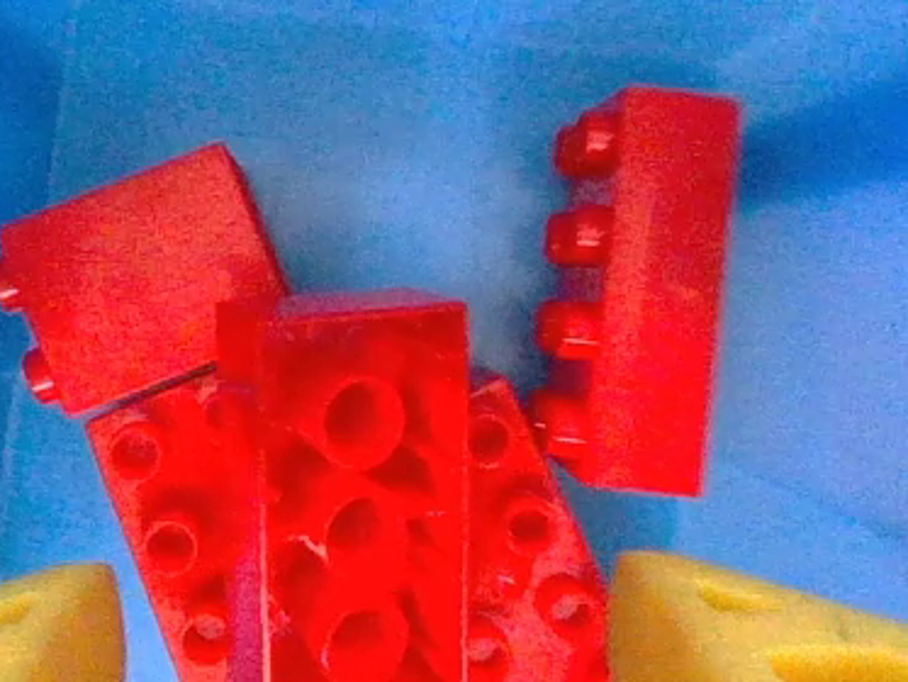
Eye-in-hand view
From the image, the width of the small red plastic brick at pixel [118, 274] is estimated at 3.8 cm.
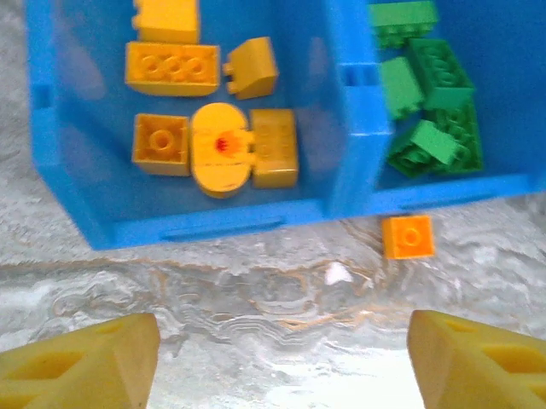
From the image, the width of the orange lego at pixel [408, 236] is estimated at 3.7 cm.
